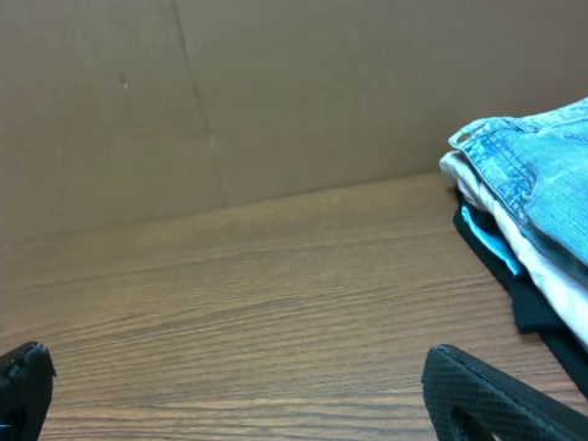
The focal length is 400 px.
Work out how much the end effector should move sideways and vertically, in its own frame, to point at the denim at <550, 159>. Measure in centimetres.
Right by 27.9 cm; down by 2.6 cm
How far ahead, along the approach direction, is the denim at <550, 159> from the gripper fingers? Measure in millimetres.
274 mm
